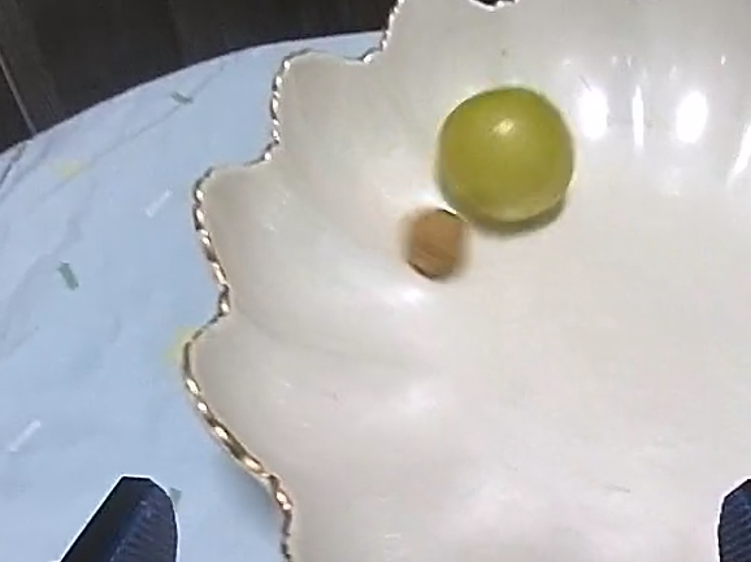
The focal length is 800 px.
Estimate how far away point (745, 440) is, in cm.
23.4
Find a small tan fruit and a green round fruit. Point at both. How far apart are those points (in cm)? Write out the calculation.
Small tan fruit: pixel (434, 243), depth ≈ 27.4 cm
Green round fruit: pixel (502, 156), depth ≈ 26.3 cm
Gap across the image ≈ 3.6 cm
Depth gap = 27.4 − 26.3 = 1.1 cm
Straight-line distance = √(gap across the image² + depth gap²) = √(3.6² + 1.1²) = 3.8 cm
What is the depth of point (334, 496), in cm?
19.3
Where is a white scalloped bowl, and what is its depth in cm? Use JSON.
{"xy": [716, 469], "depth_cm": 22.9}
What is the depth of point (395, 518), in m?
0.206
